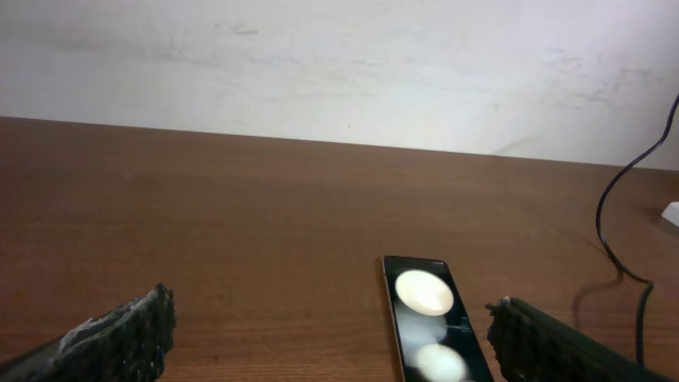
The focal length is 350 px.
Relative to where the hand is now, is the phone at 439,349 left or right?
right
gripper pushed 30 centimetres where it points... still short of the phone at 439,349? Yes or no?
no
